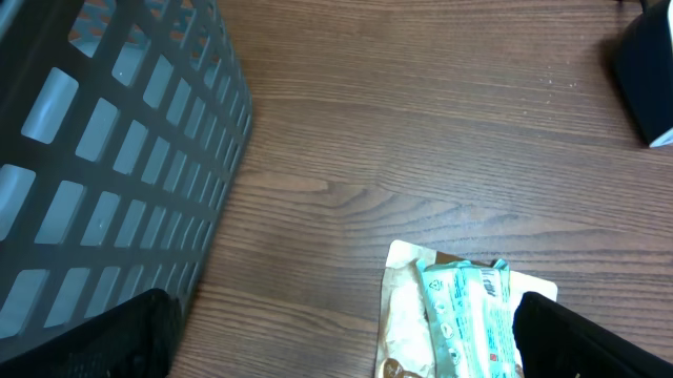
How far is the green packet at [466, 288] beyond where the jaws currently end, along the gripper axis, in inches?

Still 5.9 inches.

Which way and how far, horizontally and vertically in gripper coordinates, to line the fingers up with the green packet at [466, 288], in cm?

Shift 10.8 centimetres to the right and 12.7 centimetres down.

